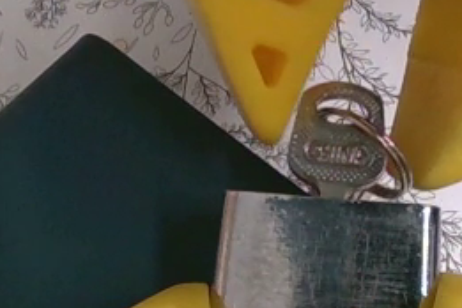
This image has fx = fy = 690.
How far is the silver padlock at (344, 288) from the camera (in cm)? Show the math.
True span ≈ 2.7 cm
Edge pixels: (215, 288), (431, 288)
Span in pixels = 431 - 215 = 216 px
Distance from the camera = focal length * true span / span in pixels = 690 * 2.7 / 216 = 8.6 cm
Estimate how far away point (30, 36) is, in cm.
28.0
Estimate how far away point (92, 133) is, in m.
0.12
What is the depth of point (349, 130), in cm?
9.8
